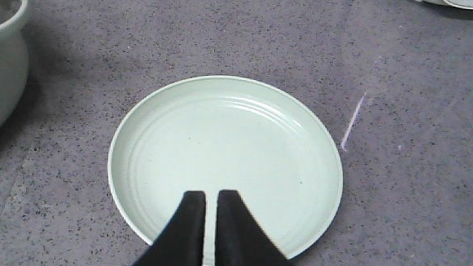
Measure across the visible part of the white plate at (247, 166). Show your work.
Physical size: about 19.3 cm
Edges: (111, 188), (337, 152)
Apparent size = sqrt((337 - 111)^2 + (188 - 152)^2) = 229 px
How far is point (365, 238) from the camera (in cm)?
33.3
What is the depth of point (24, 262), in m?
0.306
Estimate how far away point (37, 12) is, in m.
0.512
